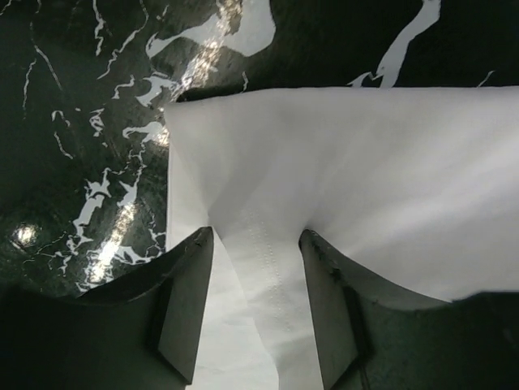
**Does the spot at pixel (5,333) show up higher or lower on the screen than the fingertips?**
lower

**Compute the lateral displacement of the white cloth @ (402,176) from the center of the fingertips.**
0.060 m to the right

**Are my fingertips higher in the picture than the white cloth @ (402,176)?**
no

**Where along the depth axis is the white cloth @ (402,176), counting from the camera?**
0.130 m

